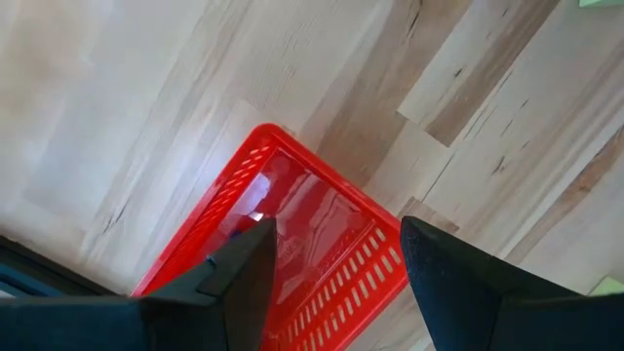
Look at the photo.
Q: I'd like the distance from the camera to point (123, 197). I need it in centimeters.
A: 20.8
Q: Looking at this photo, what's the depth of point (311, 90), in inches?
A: 7.7
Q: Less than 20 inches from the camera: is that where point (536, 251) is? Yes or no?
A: Yes
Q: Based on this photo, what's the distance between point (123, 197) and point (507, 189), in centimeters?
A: 25.9
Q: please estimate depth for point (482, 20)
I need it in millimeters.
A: 189
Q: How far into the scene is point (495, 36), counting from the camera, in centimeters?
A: 19.1
